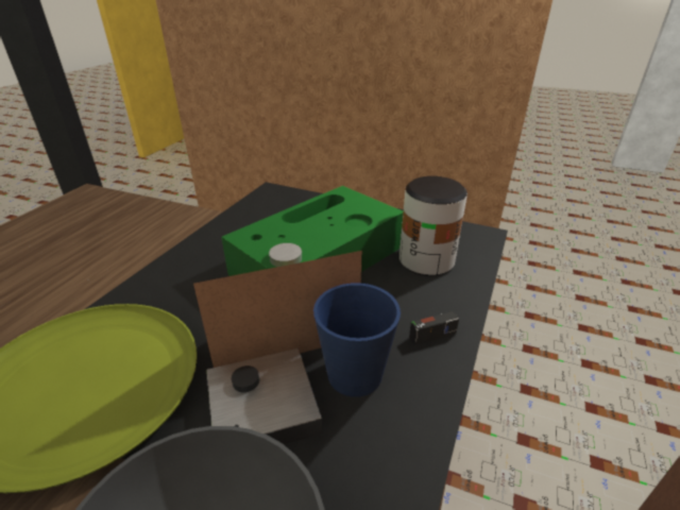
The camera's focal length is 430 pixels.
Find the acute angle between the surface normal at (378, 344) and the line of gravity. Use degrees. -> 82
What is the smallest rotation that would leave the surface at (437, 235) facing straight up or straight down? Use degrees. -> 90
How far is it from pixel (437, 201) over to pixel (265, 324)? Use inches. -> 9.4
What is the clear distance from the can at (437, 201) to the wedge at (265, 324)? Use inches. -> 4.4
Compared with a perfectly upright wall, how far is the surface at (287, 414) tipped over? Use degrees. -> 90
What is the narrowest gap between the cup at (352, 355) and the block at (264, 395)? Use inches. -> 0.7
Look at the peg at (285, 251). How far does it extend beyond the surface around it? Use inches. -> 0.4
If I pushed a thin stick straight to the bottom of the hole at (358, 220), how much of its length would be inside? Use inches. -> 0.3
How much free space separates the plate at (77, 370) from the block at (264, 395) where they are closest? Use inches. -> 0.5
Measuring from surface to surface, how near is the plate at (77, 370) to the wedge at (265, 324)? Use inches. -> 0.5
